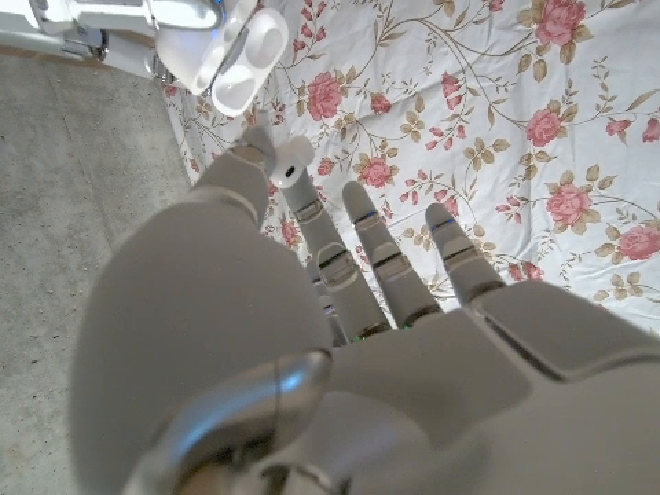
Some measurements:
I'd like the distance from the camera to the point at (634, 47). Measure in millimeters. No need to be exact. Format: JSON
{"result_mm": 399}
Which of the point at (107, 154) and the point at (549, 158) is at the greater distance from the camera? Format: JSON
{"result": "point at (107, 154)"}
Next: the point at (546, 81) or the point at (413, 186), which is closer to the camera? Format: JSON
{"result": "point at (546, 81)"}
depth from camera for the point at (26, 191)
Measure in millimeters. No need to be exact. Format: JSON
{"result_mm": 680}
So how far away from us is the point at (429, 147) in this picture in millimeters? No need to be exact. Format: JSON
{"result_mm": 566}
From the point at (26, 191), how far is the point at (107, 154) in millimeters? No need to be exact. Format: JSON
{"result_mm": 197}
Tell me how far it is between the point at (546, 81) and the point at (634, 47). Measure in millimeters. No need to be exact. Format: JSON
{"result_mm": 96}
dist the point at (429, 147) to the point at (549, 158) in millimeters? No need to be exact. Format: JSON
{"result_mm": 187}
